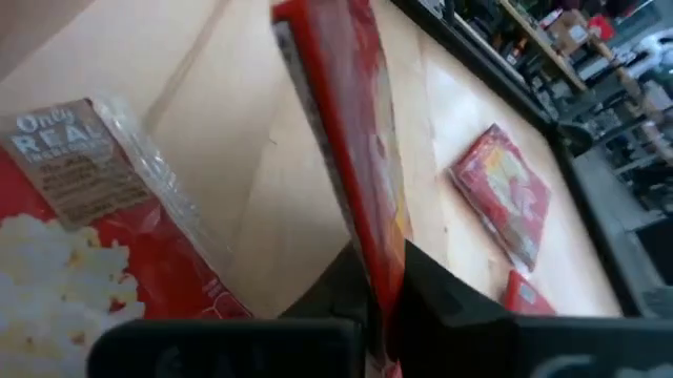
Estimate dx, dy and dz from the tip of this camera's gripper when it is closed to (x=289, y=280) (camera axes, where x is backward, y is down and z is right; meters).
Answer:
(-0.036, 0.020, -0.031)

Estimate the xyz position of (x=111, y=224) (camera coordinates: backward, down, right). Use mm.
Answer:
(-103, 10, -69)

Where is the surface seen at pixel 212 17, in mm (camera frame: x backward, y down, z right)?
(-196, -100, -72)

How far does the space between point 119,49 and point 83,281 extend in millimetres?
107

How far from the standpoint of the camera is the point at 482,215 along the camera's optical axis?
0.27 m

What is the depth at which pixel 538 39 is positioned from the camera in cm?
260.8

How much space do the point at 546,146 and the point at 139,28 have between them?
21.80 inches

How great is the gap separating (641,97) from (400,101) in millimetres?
3641

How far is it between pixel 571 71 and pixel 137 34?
356.6 cm

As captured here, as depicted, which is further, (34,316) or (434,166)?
(434,166)

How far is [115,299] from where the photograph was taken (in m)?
0.09

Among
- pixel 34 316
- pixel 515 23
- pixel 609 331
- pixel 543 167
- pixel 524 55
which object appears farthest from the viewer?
pixel 524 55

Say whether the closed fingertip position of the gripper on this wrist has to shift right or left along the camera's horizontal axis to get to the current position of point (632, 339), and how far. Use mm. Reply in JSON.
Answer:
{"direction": "right", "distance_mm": 20}

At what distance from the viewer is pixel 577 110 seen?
3.12 metres

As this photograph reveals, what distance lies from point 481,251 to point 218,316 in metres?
0.20

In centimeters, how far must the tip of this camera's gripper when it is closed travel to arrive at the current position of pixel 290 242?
5.6

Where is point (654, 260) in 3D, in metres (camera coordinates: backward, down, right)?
(-3.977, 0.834, 3.736)

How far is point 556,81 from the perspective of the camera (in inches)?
134.29

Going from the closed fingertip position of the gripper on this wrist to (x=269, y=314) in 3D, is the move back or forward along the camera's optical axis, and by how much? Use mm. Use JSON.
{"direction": "forward", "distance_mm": 19}

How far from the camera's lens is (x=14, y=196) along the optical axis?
9.0 cm

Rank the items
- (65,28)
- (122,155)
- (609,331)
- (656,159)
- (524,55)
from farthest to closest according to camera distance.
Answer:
(656,159), (524,55), (65,28), (122,155), (609,331)

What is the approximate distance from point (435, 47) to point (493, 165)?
7.45 inches

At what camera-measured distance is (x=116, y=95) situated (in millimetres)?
136

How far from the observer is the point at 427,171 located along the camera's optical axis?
0.859ft

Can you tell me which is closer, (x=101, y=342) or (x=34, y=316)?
(x=101, y=342)

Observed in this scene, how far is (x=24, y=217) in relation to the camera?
0.292 feet
